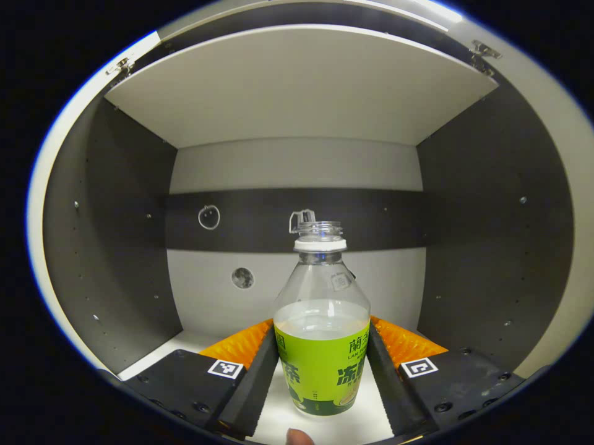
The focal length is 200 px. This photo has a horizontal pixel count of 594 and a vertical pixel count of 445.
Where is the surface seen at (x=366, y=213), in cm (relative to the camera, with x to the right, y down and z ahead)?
(11.7, -1.8, 31.9)

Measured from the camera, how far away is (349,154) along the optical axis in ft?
1.08

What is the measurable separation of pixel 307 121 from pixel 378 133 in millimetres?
133

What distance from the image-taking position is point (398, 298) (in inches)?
12.03

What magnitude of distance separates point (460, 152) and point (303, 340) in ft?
1.05

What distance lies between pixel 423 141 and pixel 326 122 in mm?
196

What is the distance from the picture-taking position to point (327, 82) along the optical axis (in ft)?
0.60

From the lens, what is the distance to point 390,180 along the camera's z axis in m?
0.32

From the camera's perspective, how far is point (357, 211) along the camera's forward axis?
32.0 cm

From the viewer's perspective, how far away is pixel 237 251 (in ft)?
1.06

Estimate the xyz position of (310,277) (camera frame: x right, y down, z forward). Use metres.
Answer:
(0.007, 0.034, 0.105)

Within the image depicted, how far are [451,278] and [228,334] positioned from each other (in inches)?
16.41

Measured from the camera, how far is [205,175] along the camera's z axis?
33.9 cm

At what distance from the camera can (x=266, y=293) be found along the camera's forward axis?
1.043 feet

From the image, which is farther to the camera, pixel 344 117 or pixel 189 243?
pixel 189 243

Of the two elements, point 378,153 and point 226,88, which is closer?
point 226,88

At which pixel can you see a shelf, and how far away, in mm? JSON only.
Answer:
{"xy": [298, 87], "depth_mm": 196}

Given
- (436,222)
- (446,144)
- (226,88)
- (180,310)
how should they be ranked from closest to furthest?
(226,88)
(446,144)
(436,222)
(180,310)
